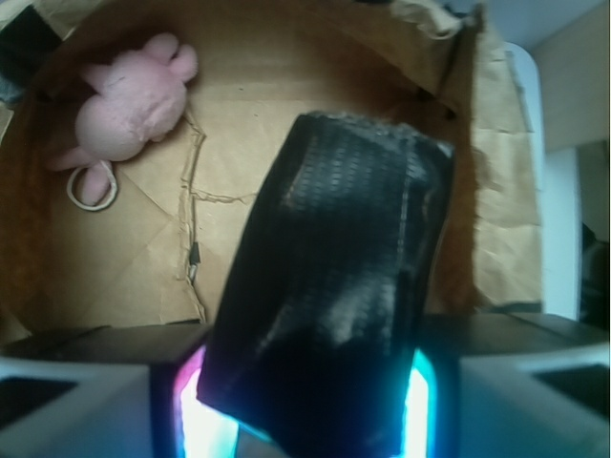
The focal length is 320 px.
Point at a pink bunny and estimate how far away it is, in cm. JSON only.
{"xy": [124, 99], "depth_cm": 15.8}
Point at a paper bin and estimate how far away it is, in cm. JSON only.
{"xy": [495, 190], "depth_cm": 10.4}
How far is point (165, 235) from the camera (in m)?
0.196
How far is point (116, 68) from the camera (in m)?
0.155
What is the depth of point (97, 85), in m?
0.156
